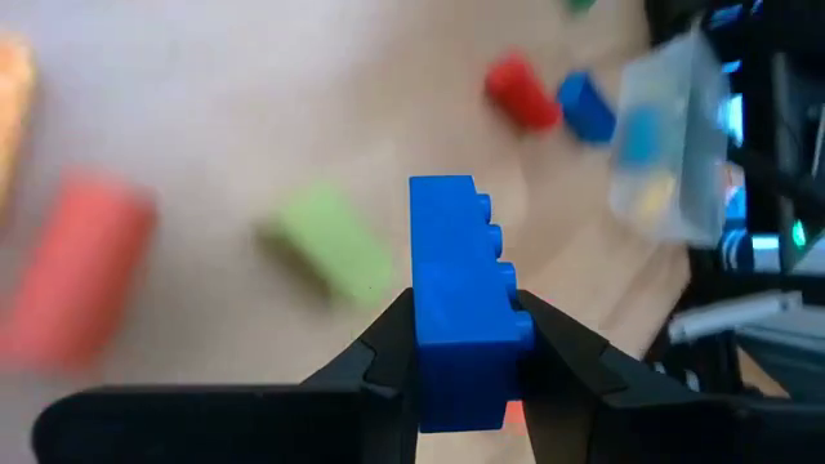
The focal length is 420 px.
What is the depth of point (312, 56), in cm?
22.0
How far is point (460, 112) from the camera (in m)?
0.292
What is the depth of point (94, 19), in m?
0.161
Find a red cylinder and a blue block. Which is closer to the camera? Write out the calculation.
Red cylinder: pixel (58, 330), depth ≈ 13.3 cm
Blue block: pixel (473, 334), depth ≈ 7.6 cm
Compare the depths: 7.6 < 13.3
Closer to the camera: blue block
